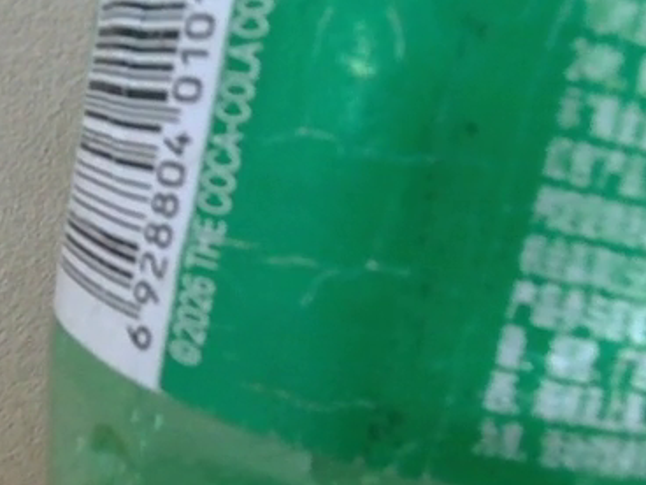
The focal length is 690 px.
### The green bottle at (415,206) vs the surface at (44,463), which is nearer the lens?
The green bottle at (415,206)

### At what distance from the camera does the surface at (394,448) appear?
Approximately 5.4 cm

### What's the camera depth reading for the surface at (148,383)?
Approximately 5.9 cm

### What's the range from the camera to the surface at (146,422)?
Approximately 6.1 cm

